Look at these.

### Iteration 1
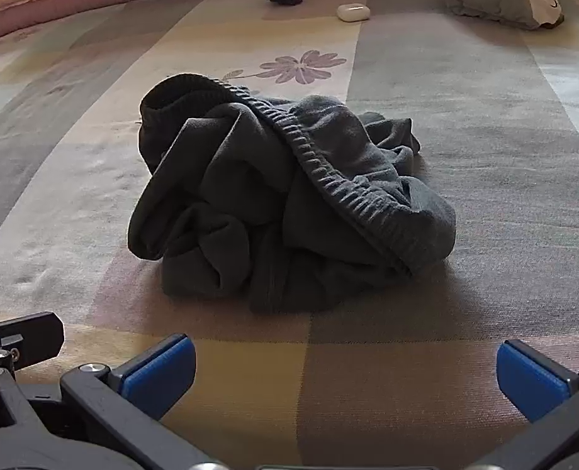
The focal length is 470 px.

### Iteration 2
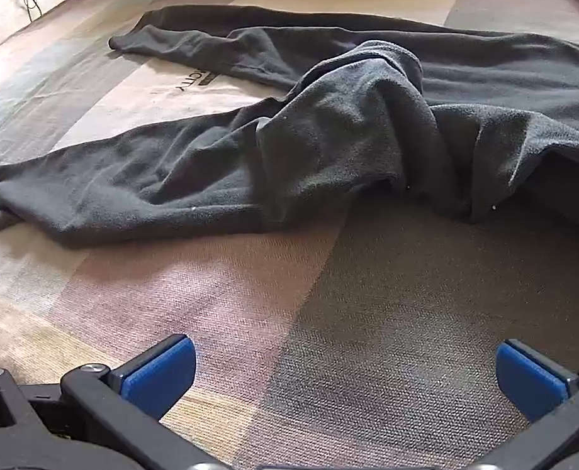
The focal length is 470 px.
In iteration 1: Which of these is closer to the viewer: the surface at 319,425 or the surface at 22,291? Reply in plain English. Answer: Closer: the surface at 319,425
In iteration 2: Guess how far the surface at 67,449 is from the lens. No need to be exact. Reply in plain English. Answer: 6 cm.
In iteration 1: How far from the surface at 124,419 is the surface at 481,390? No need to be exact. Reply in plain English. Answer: Close to 23 cm.
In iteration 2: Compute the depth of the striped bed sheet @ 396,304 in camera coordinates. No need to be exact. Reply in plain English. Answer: Roughly 23 cm.
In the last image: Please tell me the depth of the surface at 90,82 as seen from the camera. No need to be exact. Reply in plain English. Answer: Approximately 56 cm.
